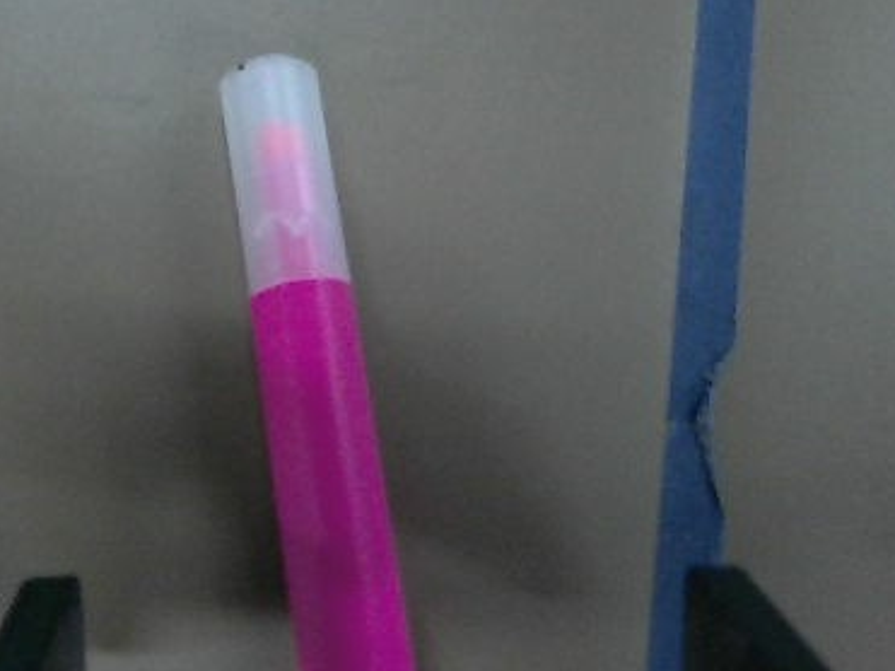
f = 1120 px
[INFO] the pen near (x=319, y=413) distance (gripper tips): 3.0 cm
